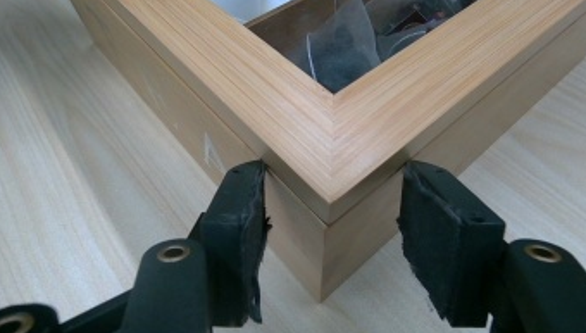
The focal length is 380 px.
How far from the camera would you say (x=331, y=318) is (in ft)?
0.50

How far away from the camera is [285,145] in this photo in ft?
0.27

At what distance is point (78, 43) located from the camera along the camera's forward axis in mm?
256

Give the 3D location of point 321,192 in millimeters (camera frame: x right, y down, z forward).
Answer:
(6, 5, 77)

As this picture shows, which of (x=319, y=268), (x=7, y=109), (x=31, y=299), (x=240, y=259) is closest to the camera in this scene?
(x=240, y=259)

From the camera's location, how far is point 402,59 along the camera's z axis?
0.10m

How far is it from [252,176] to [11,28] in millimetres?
286

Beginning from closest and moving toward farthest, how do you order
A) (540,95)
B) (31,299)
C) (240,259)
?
(240,259) < (31,299) < (540,95)

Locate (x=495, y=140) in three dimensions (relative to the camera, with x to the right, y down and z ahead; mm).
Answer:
(107, -14, 195)

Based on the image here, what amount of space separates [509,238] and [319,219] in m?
0.13

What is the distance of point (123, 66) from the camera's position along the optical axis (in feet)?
0.69

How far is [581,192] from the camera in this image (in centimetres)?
17.9

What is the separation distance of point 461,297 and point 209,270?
4.9cm

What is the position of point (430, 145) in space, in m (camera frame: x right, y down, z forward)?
(0.035, -0.005, 0.096)

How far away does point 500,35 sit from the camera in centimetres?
10.0

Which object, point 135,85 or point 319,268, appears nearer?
point 319,268

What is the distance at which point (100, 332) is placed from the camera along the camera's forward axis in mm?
61

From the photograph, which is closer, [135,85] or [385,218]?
[385,218]

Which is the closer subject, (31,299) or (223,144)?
(223,144)

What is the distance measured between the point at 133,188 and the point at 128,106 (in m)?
0.06

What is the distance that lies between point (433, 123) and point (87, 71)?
0.758ft

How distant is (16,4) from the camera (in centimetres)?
28.7

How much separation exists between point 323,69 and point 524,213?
4.62 inches
